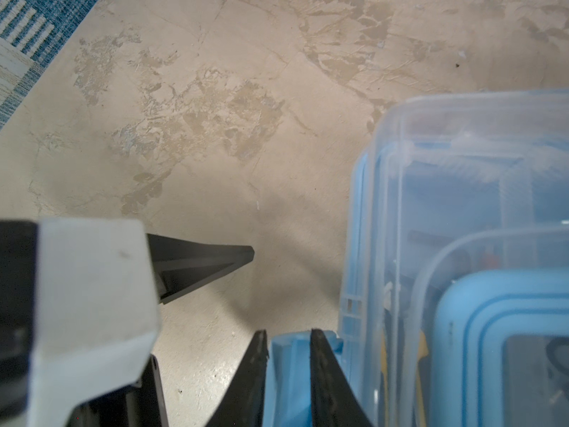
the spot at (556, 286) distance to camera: 7.3 cm.
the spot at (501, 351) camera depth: 7.4 cm.
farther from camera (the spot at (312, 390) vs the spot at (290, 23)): The spot at (290, 23).
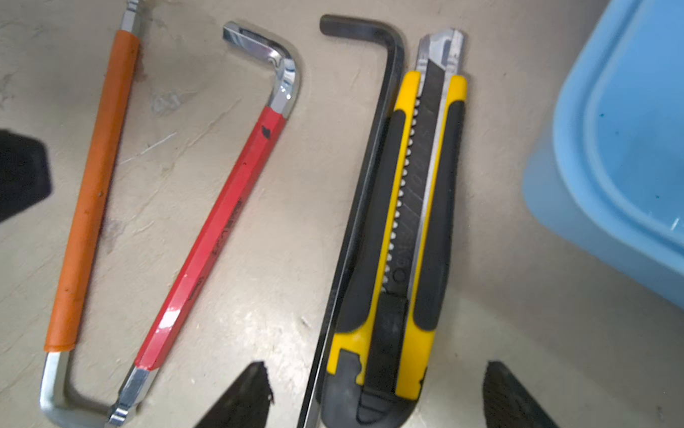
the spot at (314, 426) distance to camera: 15.4 cm.
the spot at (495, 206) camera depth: 14.0 cm.
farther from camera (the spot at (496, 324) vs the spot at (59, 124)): The spot at (59, 124).
